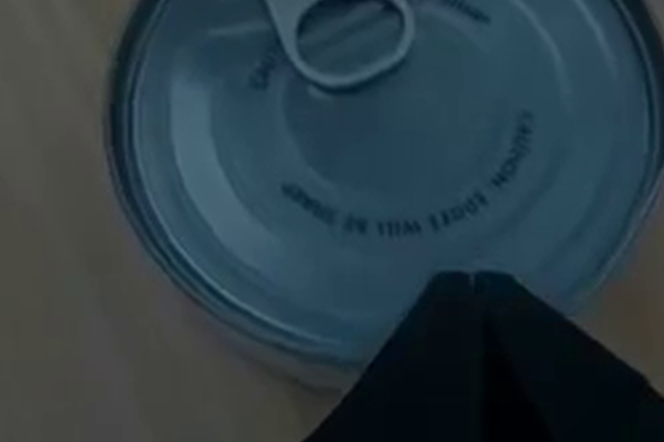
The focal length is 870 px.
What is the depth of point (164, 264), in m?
0.123
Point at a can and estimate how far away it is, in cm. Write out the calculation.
Pixel: (393, 78)
Endpoints: (115, 184), (657, 33)
Size in the image = √((657 - 115)² + (184 - 33)²) = 563 px
Actual size ≈ 8.3 cm
Distance from the camera = focal length × actual size / size in the image = 870 × 8.3 / 563 = 12.8 cm
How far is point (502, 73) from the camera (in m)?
0.128
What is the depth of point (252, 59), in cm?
13.3
